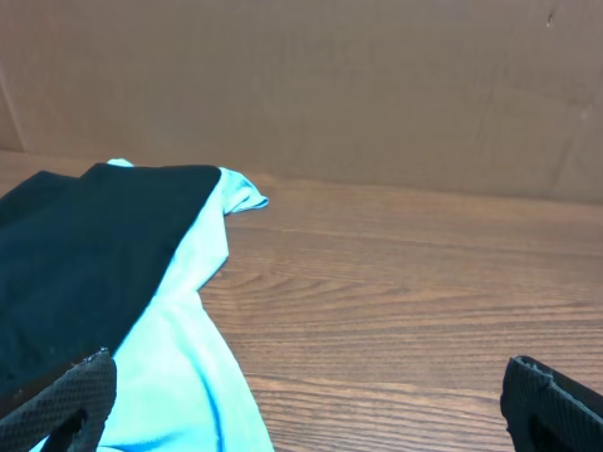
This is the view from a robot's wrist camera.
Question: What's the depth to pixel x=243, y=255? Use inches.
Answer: 17.0

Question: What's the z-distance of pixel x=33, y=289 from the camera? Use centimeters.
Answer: 32.5

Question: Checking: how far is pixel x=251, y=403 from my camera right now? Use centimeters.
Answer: 27.6

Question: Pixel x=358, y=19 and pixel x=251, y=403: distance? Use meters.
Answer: 0.452

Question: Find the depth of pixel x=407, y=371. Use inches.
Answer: 12.3

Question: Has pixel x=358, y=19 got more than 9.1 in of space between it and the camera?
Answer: yes

